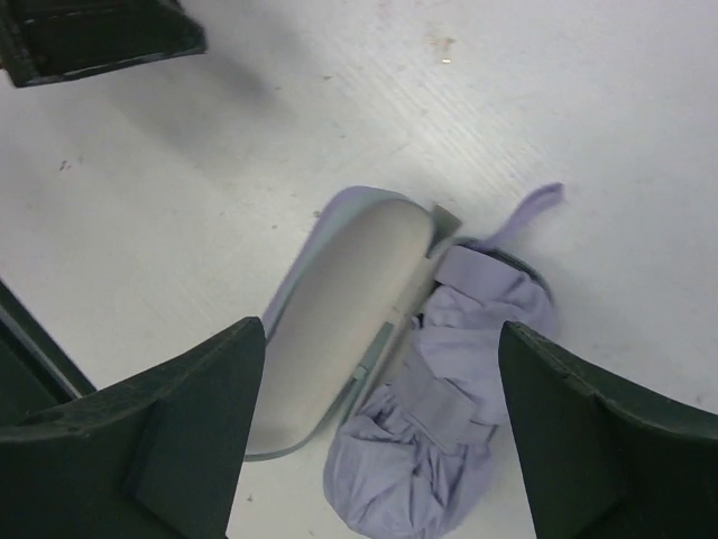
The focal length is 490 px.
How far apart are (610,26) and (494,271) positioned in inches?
6.11

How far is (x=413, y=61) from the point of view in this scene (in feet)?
0.962

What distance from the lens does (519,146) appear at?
282 mm

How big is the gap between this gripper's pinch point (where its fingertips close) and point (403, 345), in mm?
154

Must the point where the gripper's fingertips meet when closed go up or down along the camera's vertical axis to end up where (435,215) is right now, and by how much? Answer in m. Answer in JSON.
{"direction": "up", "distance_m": 0.052}

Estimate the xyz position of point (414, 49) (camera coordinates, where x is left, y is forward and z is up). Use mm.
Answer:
(-34, 292, 133)

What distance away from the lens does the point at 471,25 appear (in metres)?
0.282

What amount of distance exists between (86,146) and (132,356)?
6.18 inches

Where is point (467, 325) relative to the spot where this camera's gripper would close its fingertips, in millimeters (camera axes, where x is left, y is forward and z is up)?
(-49, 96, -10)

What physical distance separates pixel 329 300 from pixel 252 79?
158 millimetres

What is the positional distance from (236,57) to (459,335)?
23.1cm

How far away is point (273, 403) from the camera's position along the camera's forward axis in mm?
308

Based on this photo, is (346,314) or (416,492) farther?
(346,314)

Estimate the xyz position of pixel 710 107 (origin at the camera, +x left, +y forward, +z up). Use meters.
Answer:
(-0.193, 0.252, 0.089)

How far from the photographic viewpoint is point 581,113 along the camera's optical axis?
0.888 feet

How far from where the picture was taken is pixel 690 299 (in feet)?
0.870

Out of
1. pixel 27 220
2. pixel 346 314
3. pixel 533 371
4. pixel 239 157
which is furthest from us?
pixel 27 220

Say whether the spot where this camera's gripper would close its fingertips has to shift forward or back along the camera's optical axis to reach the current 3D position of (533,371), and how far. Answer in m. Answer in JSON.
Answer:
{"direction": "back", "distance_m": 0.037}

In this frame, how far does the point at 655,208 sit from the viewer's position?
0.870 feet

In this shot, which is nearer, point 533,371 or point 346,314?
point 533,371

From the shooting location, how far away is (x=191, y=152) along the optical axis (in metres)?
0.341

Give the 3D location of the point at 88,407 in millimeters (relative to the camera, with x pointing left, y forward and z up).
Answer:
(45, 83, -23)

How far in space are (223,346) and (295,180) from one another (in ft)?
0.718

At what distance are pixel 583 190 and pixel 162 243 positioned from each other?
0.930 ft

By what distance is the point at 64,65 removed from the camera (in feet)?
0.721

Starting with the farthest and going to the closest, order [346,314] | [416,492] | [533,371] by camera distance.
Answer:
[346,314]
[416,492]
[533,371]
